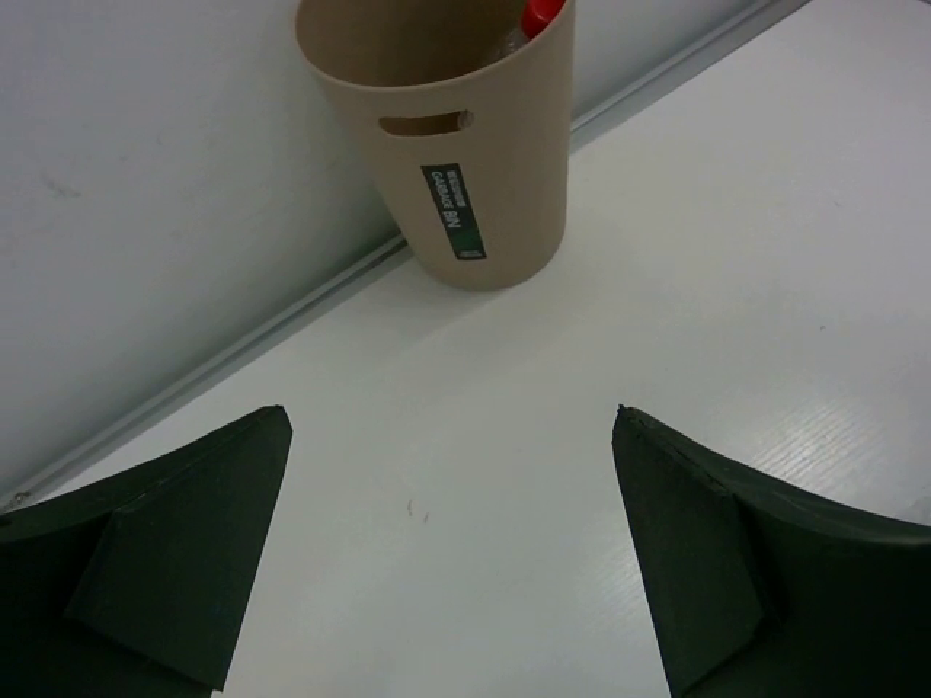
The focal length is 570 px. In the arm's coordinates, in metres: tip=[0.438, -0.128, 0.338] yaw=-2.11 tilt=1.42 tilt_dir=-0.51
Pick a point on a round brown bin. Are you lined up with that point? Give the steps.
Round brown bin: pixel (463, 141)
Where the gripper would land if it went straight down: (552, 594)
Gap right in the image ~ -0.018 m
Gap up in the image ~ 0.244 m
Image right, in the arm's axes = (cos(yaw), sin(yaw)) = (cos(-2.11), sin(-2.11)) = (-0.513, -0.858)
Image up, in the arm's axes = (-sin(yaw), cos(yaw)) = (0.858, -0.513)
Move = gap right * image right + gap up * image up = -0.018 * (-0.513, -0.858) + 0.244 * (0.858, -0.513) = (0.219, -0.110) m
Goal = tip + move = (0.438, -0.128) + (0.219, -0.110) = (0.657, -0.238) m
Length of the move = sqrt(0.219**2 + (-0.110)**2) = 0.245 m
Lined up (within 0.02 m)? 0.245 >= 0.02, so no
